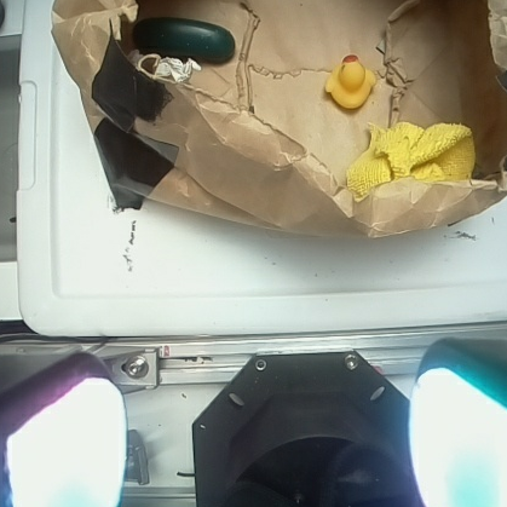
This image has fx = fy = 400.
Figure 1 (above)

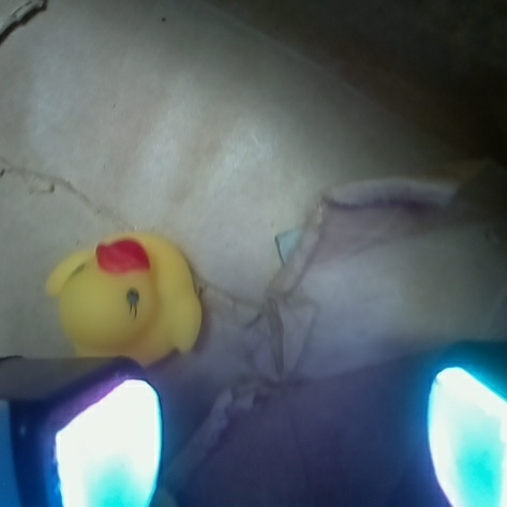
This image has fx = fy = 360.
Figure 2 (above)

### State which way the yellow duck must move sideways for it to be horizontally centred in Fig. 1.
left

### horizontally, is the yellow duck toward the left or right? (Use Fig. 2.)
left

